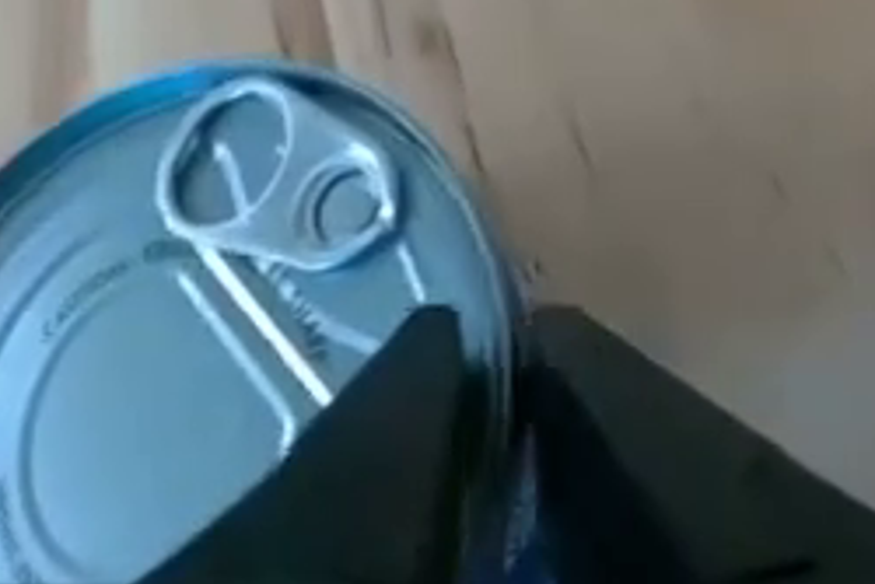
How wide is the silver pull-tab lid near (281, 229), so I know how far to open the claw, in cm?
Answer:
1.9 cm
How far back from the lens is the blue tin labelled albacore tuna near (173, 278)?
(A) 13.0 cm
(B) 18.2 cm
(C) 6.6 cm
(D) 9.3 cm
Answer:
(A)
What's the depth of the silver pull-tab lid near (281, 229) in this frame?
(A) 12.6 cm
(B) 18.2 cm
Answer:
(A)
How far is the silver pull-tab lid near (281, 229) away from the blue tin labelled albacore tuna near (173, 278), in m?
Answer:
0.015 m
